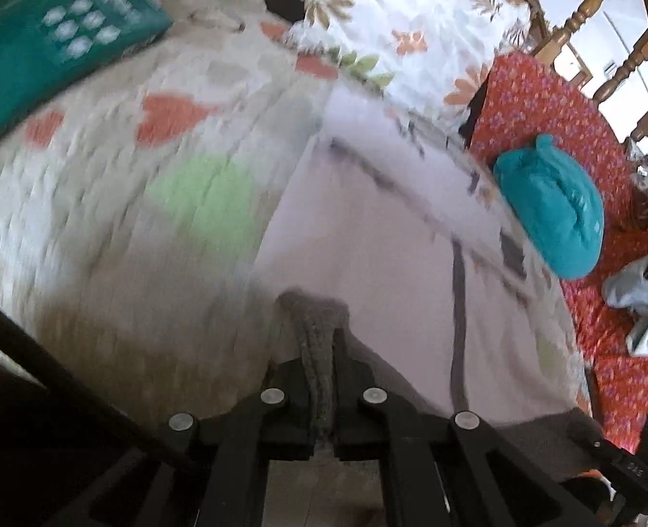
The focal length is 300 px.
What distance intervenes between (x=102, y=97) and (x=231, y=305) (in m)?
0.23

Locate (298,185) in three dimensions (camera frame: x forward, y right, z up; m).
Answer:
(0.264, -0.024, 0.072)

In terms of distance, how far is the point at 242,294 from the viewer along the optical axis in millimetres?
190

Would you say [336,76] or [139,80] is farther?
[336,76]

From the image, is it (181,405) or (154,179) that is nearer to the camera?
(181,405)

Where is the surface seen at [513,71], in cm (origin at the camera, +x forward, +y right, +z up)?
(46.7, 43.7, 43.8)

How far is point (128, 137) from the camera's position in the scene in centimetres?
18.6

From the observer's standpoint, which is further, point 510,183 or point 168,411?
point 510,183

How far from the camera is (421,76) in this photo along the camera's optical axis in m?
0.46

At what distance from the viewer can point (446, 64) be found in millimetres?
441

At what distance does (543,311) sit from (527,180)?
290 mm

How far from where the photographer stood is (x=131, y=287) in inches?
6.05

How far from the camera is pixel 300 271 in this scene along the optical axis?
0.22 metres

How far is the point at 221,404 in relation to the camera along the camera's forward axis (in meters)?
0.15

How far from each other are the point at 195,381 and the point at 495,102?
0.77 m

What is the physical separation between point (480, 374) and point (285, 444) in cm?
25.5

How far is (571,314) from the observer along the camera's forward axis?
0.56 m

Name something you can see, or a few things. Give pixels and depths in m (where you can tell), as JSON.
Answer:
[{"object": "red floral cover", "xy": [558, 106]}, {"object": "folded teal garment", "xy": [548, 207], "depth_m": 0.501}, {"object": "quilted bed cover", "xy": [102, 207], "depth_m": 0.158}, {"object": "pale pink knit sweater", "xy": [375, 235], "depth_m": 0.276}, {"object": "teal box", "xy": [34, 53]}, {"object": "floral pillow", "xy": [404, 14], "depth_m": 0.396}]
